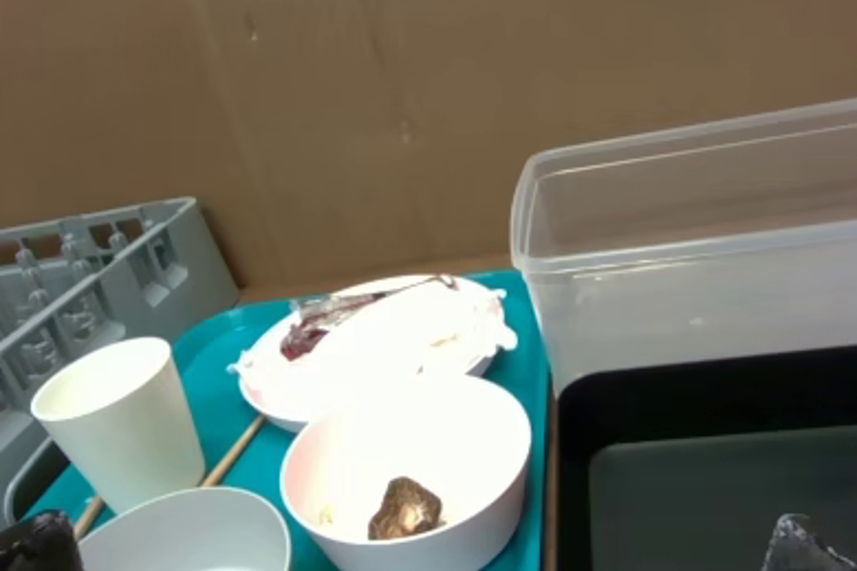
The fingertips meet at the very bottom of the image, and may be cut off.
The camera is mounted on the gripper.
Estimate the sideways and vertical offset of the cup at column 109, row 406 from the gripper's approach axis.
left: 6.3 inches, then down: 5.2 inches
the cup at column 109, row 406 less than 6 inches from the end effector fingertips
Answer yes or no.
no
